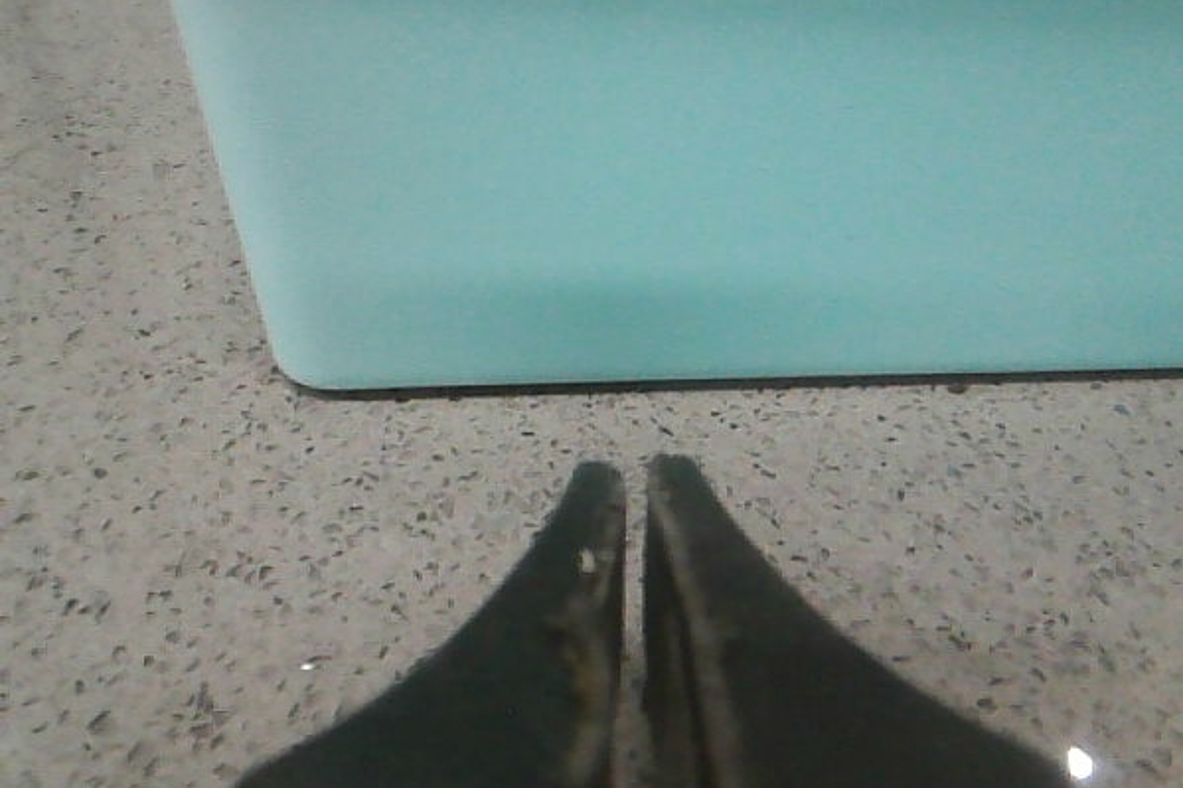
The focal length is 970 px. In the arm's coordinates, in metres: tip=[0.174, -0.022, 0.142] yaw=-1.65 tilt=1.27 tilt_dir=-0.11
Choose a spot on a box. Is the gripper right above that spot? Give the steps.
Box: pixel (567, 123)
Where the gripper would land: (591, 744)
Offset right in the picture ≈ -0.013 m
Offset up in the picture ≈ 0.068 m
Picture right, in the arm's axes = (cos(yaw), sin(yaw)) = (cos(-1.65), sin(-1.65)) = (-0.079, -0.997)
Picture up, in the arm's axes = (-sin(yaw), cos(yaw)) = (0.997, -0.079)
Move = offset right × picture right + offset up × picture up = -0.013 × (-0.079, -0.997) + 0.068 × (0.997, -0.079) = (0.069, 0.008) m
Target = tip + move = (0.174, -0.022) + (0.069, 0.008) = (0.243, -0.014) m
Length of the move = √(0.069² + 0.008²) = 0.069 m
Lined up (within 0.02 m)? 0.069 ≥ 0.02, so no
